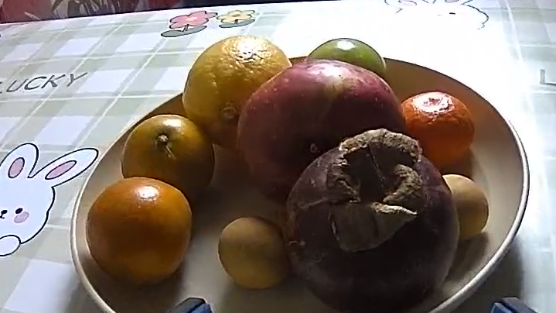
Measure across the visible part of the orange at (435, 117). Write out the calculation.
Actual size ≈ 3.5 cm
Edge pixels: (417, 94), (465, 155)
Size in the image = √((465 − 417)² + (155 − 94)²) = 78 px
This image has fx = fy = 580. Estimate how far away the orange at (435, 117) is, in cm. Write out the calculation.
Distance from the camera = focal length × actual size ÷ size in the image = 580 × 3.5 ÷ 78 = 26.0 cm
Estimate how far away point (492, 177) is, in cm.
24.6
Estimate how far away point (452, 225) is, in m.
0.182
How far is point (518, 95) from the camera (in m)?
0.317
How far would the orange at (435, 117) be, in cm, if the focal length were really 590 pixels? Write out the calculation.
Distance from the camera = focal length × actual size ÷ size in the image = 590 × 3.5 ÷ 78 = 26.5 cm
